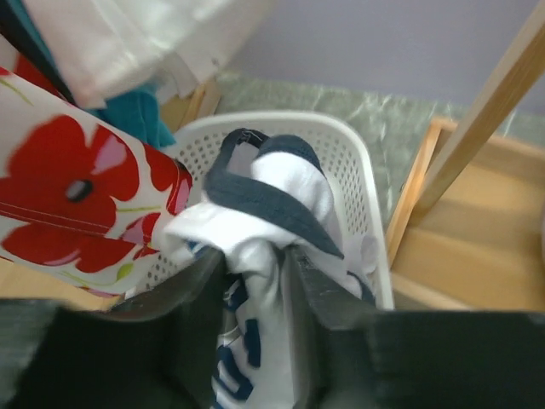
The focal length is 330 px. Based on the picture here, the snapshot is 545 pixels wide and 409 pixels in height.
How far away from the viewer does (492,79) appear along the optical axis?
0.226m

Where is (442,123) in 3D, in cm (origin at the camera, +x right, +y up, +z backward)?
(22.1, 10.7, -42.8)

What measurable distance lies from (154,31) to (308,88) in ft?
1.427

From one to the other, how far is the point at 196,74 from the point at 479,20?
0.386m

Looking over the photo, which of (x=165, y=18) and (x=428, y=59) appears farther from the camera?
(x=428, y=59)

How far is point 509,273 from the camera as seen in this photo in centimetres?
37.5

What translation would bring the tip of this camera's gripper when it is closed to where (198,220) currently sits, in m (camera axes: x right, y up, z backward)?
(-0.023, 0.012, 0.016)

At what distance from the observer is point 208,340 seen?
0.092 m

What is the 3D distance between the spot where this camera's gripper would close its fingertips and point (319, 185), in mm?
42

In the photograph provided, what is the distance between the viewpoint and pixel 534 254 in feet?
1.257

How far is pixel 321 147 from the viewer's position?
0.414 metres

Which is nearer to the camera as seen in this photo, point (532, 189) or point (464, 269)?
point (464, 269)

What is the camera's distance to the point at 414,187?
376mm

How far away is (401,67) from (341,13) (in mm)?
118

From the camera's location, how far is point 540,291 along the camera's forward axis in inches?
14.32

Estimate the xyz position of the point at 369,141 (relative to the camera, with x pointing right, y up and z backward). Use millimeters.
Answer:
(140, 93, -478)

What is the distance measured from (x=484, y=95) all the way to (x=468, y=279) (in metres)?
0.227

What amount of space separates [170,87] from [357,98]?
0.333m

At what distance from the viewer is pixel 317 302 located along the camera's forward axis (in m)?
0.079

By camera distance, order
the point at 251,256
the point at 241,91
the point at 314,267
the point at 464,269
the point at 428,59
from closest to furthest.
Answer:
the point at 314,267 < the point at 251,256 < the point at 464,269 < the point at 428,59 < the point at 241,91

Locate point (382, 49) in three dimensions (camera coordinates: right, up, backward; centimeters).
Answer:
(15.4, 21.7, -45.7)

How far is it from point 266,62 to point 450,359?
0.552 meters

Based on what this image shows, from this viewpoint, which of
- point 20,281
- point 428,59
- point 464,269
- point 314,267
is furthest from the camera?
point 428,59

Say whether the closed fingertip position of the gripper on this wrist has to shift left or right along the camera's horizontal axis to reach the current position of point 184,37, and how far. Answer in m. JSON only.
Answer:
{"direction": "left", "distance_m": 0.029}

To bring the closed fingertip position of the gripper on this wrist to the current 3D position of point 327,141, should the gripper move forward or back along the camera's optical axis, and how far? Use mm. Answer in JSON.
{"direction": "forward", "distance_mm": 253}

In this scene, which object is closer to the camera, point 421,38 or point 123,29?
point 123,29

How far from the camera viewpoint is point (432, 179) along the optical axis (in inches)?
12.92
